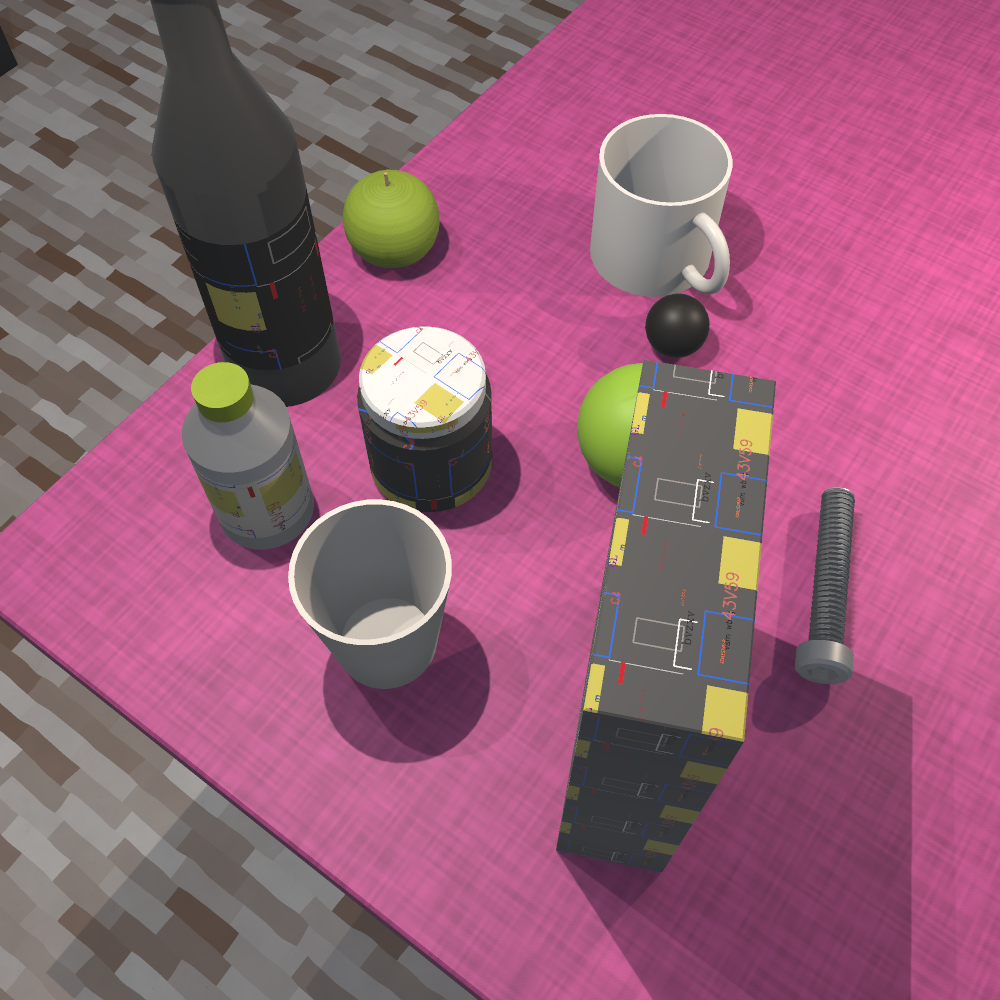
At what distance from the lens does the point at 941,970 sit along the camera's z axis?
0.53 meters

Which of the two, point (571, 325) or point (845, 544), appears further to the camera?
point (571, 325)

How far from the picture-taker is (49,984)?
48.67 inches

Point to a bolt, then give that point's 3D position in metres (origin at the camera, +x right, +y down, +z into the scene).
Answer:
[830,594], at (0.190, 0.054, 0.605)

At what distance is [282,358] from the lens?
0.66 m

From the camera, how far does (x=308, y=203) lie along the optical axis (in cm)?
60.0

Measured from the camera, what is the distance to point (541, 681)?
1.977 ft

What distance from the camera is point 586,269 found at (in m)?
0.77

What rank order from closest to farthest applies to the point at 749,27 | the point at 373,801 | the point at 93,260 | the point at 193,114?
1. the point at 193,114
2. the point at 373,801
3. the point at 749,27
4. the point at 93,260

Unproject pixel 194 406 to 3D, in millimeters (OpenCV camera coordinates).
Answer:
(-167, -51, 577)

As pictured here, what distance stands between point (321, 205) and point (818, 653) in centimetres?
153.0

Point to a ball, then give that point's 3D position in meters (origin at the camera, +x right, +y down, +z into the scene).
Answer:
(677,325), at (0.116, -0.114, 0.689)

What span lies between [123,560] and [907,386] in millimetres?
521

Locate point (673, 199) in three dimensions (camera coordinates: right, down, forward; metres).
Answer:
(0.128, -0.222, 0.779)

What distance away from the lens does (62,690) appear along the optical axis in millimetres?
1422

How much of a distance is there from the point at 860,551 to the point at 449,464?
0.26m

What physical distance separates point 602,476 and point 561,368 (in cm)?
10.8

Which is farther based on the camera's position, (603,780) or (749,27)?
(749,27)

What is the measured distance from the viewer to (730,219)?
2.593 feet
